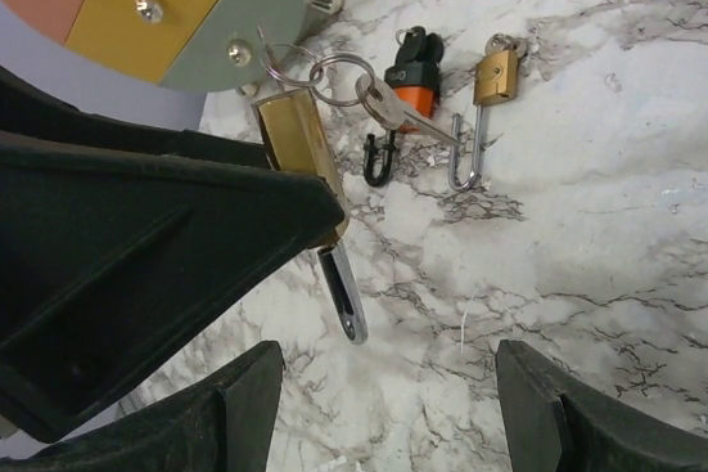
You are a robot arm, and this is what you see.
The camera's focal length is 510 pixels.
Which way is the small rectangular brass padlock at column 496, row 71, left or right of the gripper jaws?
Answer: The small rectangular brass padlock at column 496, row 71 is positioned to the gripper's right.
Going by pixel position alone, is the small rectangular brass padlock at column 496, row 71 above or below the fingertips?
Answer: In the photo, the small rectangular brass padlock at column 496, row 71 is above the fingertips.
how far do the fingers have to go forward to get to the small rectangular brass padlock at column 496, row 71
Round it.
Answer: Along the gripper's pointing direction, the small rectangular brass padlock at column 496, row 71 lies ahead of the fingertips by 21 centimetres.
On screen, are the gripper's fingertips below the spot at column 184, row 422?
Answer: No.
